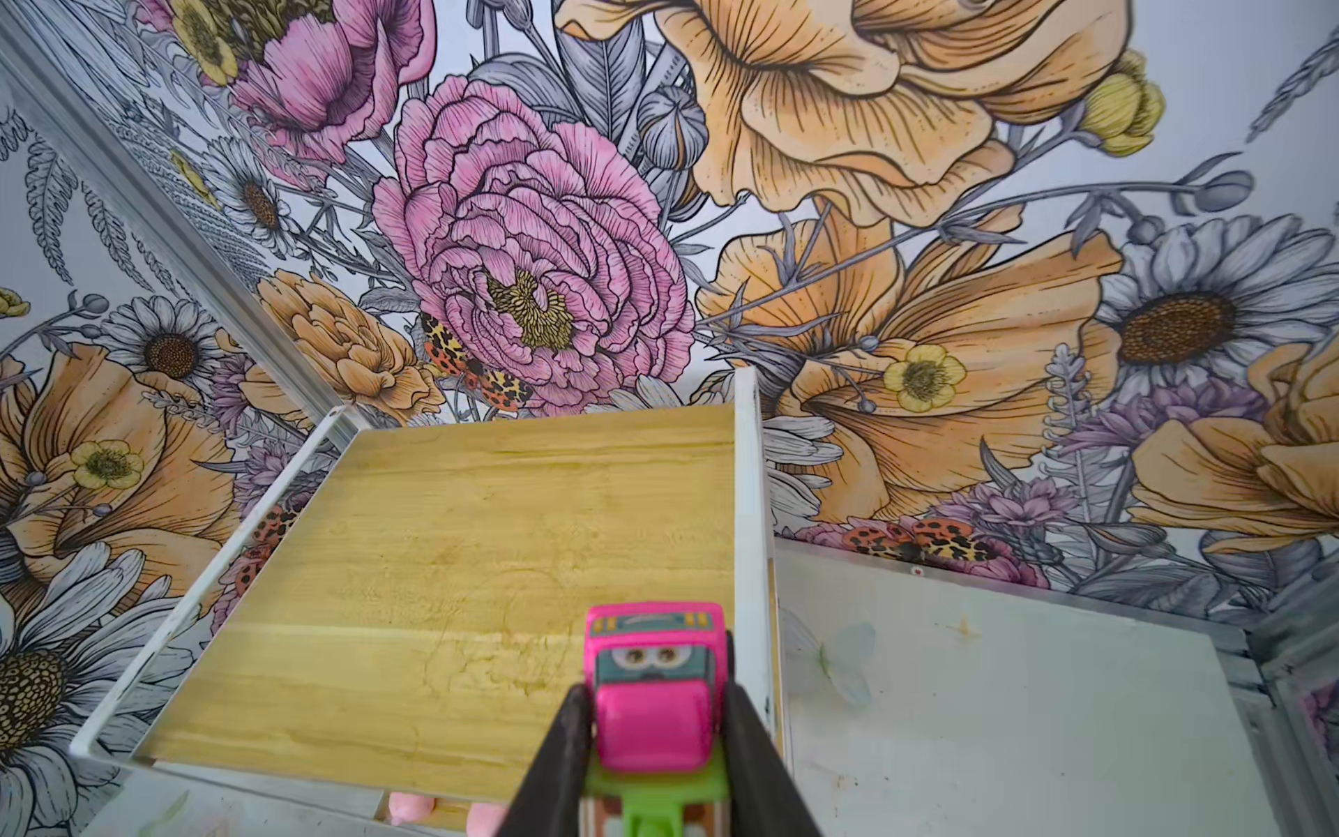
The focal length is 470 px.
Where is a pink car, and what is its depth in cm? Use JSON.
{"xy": [657, 646], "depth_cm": 8.9}
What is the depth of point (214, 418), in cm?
66.1
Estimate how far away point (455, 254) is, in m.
0.48
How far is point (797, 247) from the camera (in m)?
0.35
